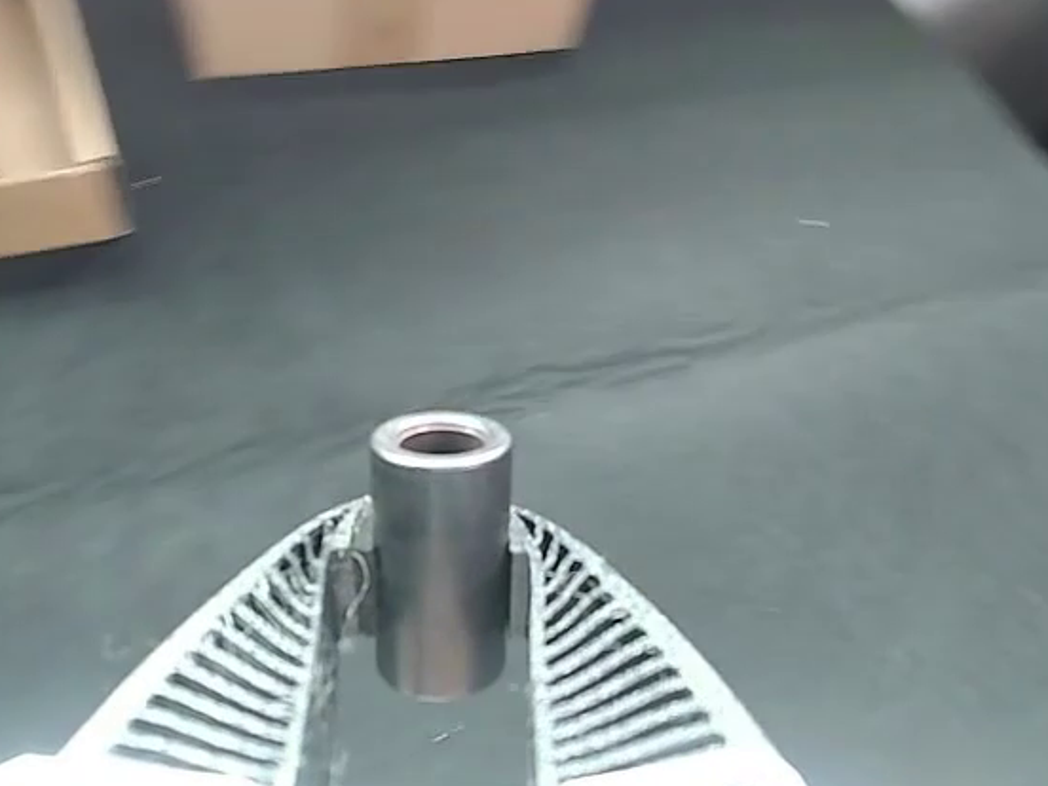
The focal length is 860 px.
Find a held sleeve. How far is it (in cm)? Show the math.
Position in the image: (441, 572)
Endpoints: (374, 555), (509, 555)
Apparent size = 509 − 374 = 135 px
True size ≈ 1.9 cm
Distance = focal length × true size / apparent size = 860 × 1.9 / 135 = 12.1 cm
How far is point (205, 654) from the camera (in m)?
0.093
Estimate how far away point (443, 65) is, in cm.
41.6
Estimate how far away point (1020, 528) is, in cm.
33.0
